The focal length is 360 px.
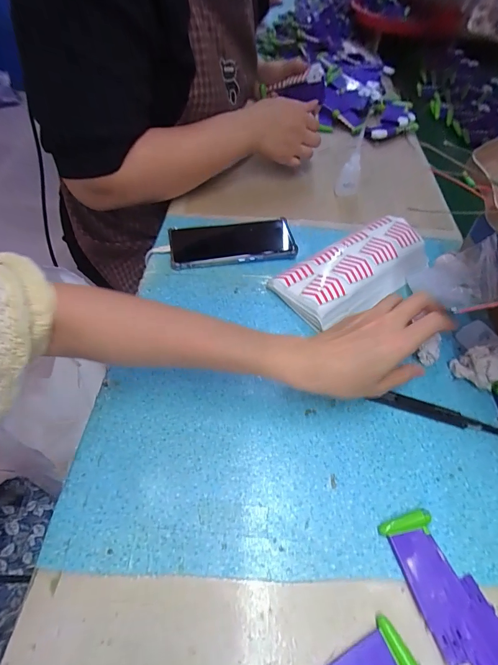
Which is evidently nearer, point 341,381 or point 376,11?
point 341,381

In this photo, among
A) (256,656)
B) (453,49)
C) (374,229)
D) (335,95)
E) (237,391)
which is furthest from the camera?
(453,49)

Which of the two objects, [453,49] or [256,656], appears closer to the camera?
[256,656]

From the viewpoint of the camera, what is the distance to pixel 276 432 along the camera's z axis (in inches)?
13.38

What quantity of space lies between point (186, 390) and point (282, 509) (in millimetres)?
141

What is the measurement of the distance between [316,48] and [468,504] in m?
1.071

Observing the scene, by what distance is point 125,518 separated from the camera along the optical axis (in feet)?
0.941

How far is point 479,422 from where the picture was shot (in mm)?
348

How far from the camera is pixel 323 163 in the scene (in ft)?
1.970

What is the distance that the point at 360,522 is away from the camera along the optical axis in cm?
29.6

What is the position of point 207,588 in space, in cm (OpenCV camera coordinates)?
(-3.0, 18.9, 26.4)

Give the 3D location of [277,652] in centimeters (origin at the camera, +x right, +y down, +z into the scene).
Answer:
(1.9, 21.9, 24.5)

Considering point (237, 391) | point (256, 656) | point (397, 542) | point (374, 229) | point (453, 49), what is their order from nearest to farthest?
point (256, 656) → point (397, 542) → point (237, 391) → point (374, 229) → point (453, 49)

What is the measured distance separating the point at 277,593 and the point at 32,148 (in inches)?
83.08

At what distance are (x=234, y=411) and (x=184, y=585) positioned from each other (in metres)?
0.143

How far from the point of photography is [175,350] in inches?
11.79

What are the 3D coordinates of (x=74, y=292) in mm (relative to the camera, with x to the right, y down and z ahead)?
(-142, -32, 291)

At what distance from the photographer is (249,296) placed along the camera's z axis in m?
0.442

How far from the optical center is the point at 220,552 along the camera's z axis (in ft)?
0.910

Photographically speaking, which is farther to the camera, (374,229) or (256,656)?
(374,229)

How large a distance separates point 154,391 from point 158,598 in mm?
168

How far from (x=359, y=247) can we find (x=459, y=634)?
38.5 cm

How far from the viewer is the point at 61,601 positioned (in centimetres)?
25.4
